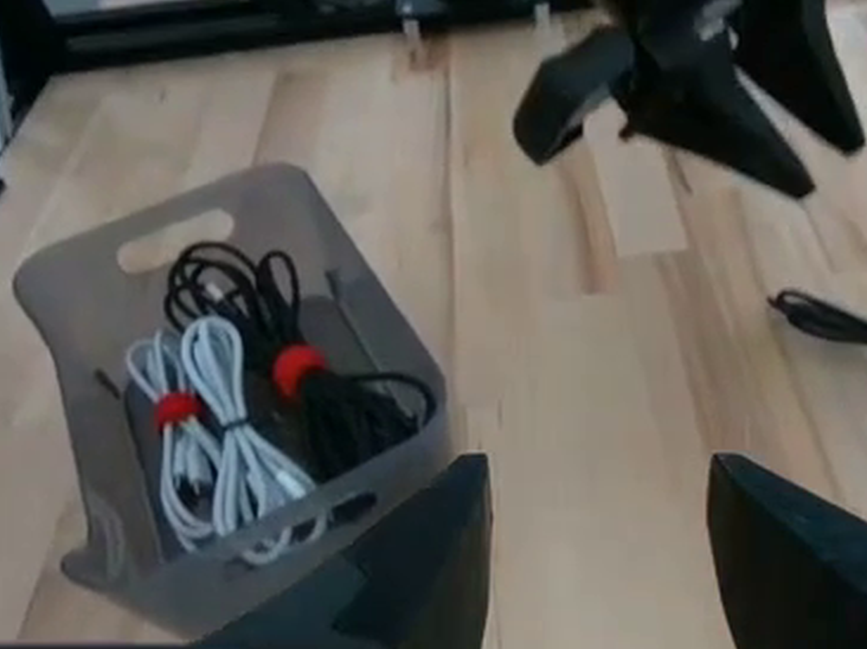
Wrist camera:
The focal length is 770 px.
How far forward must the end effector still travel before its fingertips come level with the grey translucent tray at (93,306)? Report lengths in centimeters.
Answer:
Approx. 25.4 centimeters
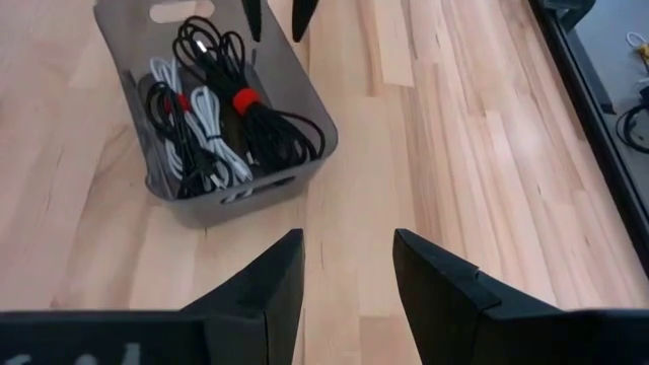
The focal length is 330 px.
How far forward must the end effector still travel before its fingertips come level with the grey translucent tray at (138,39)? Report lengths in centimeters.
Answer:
Approx. 22.3 centimeters
